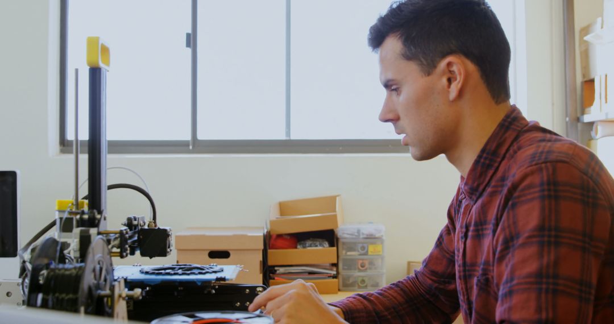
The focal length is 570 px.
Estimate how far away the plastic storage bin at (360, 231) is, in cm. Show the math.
Edge pixels: (336, 231), (385, 230)
Real size ≈ 21.1 cm
Size in pixels = sqrt((385 - 336)^2 + (231 - 230)^2) = 49 px
Distance = focal length * real size / size in pixels = 570 * 21.1 / 49 = 245.4 cm
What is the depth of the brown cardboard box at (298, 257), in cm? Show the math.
Edge pixels: (267, 258), (337, 255)
Real size ≈ 29.2 cm
Size in pixels = sqrt((337 - 267)^2 + (258 - 255)^2) = 70 px
Distance = focal length * real size / size in pixels = 570 * 29.2 / 70 = 237.8 cm
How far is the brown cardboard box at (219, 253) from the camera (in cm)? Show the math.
Edge pixels: (176, 255), (263, 255)
Real size ≈ 34.6 cm
Size in pixels = 263 - 176 = 87 px
Distance = focal length * real size / size in pixels = 570 * 34.6 / 87 = 226.7 cm
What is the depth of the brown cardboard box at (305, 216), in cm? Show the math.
Edge pixels: (268, 220), (342, 214)
Real size ≈ 32.8 cm
Size in pixels = sqrt((342 - 268)^2 + (220 - 214)^2) = 74 px
Distance = focal length * real size / size in pixels = 570 * 32.8 / 74 = 252.6 cm
